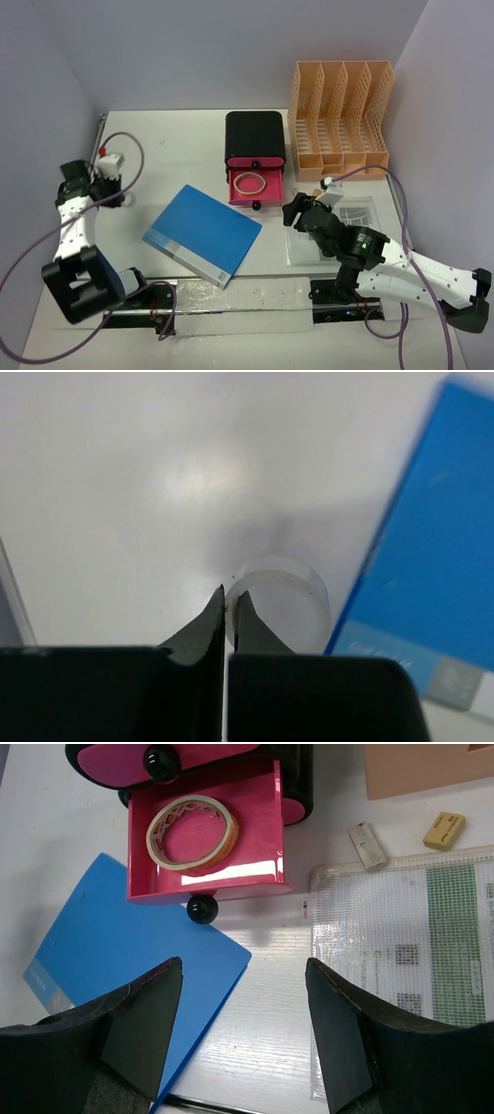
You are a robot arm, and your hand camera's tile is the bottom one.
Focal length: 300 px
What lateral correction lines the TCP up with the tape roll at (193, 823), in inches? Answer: 2.4 in to the left
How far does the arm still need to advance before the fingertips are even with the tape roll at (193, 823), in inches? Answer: 8.3 in
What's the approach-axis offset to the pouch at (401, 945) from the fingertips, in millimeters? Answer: 88 mm
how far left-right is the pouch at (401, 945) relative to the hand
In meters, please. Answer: 0.144 m to the right
